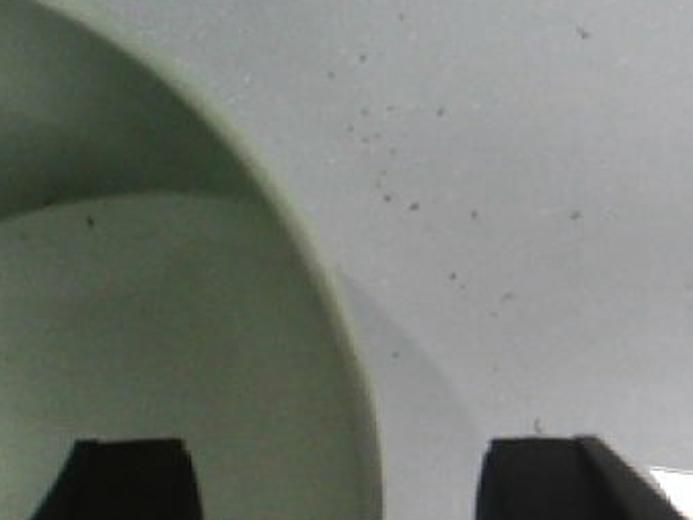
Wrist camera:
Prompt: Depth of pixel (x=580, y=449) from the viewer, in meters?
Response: 0.111 m.

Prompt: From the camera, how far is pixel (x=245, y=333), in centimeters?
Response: 17.5 cm from the camera.

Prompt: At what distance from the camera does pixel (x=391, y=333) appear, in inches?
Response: About 7.2 in.

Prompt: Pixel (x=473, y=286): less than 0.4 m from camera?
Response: Yes

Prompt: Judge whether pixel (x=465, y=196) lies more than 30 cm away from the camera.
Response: No

